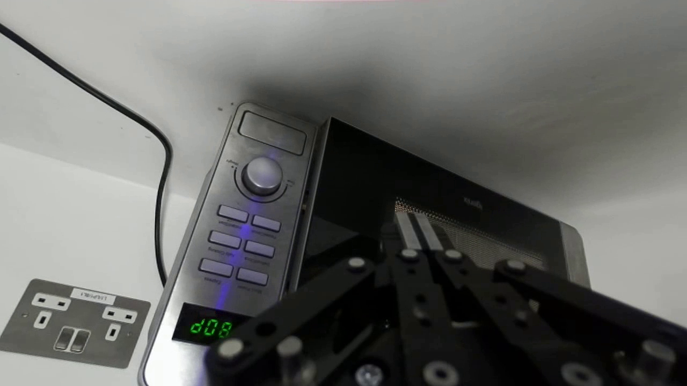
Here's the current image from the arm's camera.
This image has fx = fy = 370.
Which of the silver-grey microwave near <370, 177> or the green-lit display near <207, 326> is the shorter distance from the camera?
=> the green-lit display
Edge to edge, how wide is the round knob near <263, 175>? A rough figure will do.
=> ~3 cm
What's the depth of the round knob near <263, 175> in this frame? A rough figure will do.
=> ~30 cm
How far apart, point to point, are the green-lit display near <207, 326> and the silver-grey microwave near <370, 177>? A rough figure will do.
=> ~18 cm
